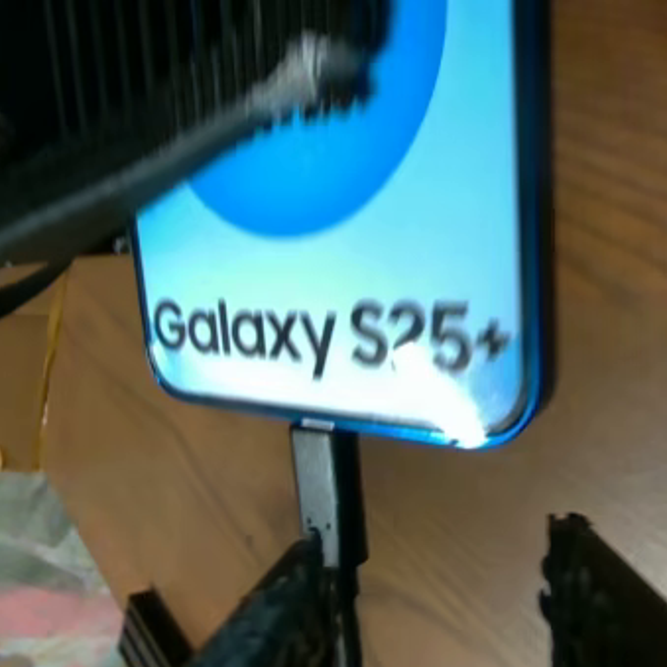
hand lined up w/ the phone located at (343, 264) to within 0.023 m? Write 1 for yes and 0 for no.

0

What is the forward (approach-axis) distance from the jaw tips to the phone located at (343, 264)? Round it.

0.01 m or so.

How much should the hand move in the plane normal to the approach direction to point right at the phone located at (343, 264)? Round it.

Shift 0.01 m to the left and 0.05 m up.

